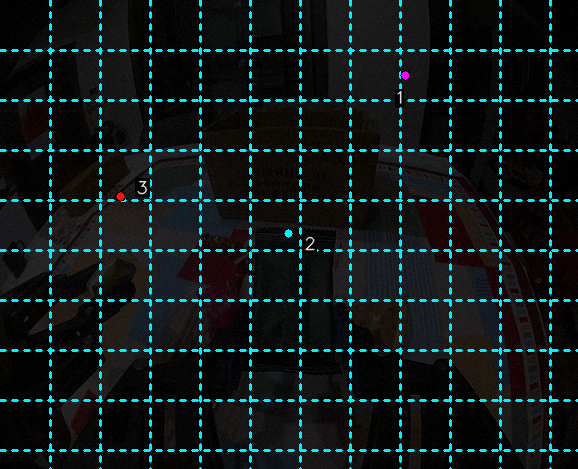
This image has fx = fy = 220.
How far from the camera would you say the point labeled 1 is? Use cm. 84.1 cm
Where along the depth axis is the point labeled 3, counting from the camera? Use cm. 47.2 cm
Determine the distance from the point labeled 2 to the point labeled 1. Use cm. 134.2 cm
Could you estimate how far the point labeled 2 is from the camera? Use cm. 13.7 cm
